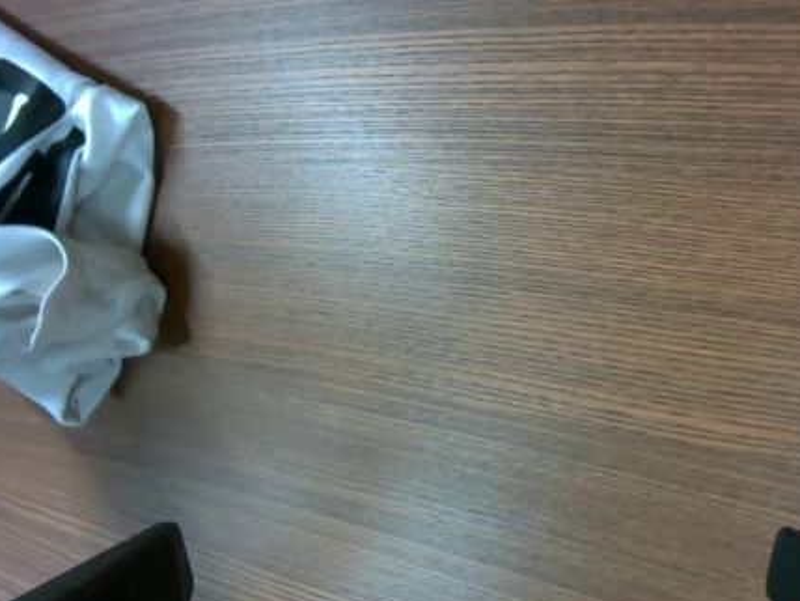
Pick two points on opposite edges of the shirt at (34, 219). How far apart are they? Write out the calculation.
True span ≈ 18.6 cm
Edge pixels: (34, 45), (34, 402)
Span in the image = 402 − 45 = 357 px
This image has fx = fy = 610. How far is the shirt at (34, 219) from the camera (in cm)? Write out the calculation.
Depth = focal length × true span / span in the image = 610 × 18.6 / 357 = 31.8 cm
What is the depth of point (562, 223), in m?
0.238
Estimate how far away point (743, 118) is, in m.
0.208
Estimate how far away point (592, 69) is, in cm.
22.2
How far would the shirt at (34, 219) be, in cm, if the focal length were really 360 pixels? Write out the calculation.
Depth = focal length × true span / span in the image = 360 × 18.6 / 357 = 18.8 cm
